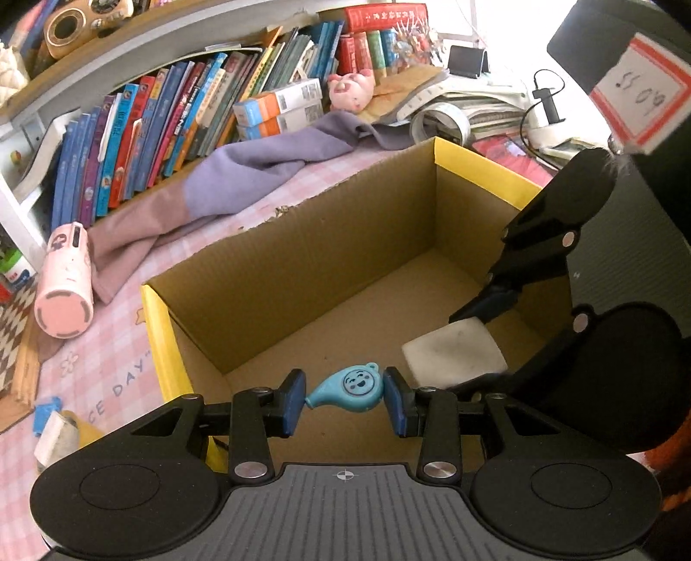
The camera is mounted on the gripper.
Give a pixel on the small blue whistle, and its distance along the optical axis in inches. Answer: (350, 387), 6 in
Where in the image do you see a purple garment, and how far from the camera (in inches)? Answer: (241, 173), 16 in
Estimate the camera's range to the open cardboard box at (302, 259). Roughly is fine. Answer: 9 in
